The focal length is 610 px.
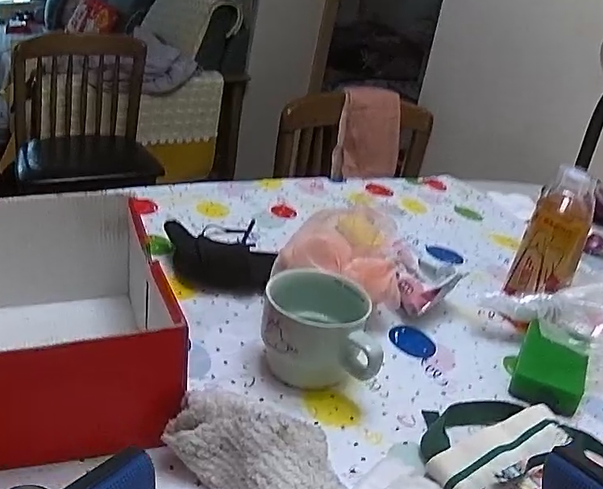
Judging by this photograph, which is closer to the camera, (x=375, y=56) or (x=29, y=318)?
(x=29, y=318)

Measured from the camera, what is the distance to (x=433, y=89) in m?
1.471

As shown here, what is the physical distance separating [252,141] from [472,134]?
1227mm

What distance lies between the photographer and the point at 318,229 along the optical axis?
1.866 feet

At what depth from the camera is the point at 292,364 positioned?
0.469 meters

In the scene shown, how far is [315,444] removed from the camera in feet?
1.188

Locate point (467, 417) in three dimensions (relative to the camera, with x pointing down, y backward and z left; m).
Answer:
(0.141, -0.467, -0.135)

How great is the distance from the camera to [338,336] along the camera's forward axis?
0.451 meters

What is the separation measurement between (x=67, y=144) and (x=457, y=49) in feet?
3.899

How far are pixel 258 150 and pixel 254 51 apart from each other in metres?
0.415

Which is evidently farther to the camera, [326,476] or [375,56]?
[375,56]

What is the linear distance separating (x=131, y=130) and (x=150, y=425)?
66.29 inches

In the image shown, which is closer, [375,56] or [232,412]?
[232,412]

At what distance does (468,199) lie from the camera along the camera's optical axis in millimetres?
959

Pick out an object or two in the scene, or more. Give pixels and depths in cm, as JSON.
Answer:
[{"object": "green mug", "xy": [316, 327], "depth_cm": 44.6}, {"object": "orange drink bottle", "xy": [553, 230], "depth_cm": 57.6}, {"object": "fluffy grey-white sock", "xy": [275, 480], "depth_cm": 33.8}, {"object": "green block", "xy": [549, 368], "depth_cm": 51.1}, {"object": "pink bath puff", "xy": [348, 247], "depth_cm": 55.9}, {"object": "balloon-print tablecloth", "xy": [437, 351], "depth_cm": 56.5}]

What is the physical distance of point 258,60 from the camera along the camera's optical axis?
2.295 meters

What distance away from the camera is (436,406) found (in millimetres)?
491

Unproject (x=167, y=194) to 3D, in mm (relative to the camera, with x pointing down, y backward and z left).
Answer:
(-68, -788, 178)
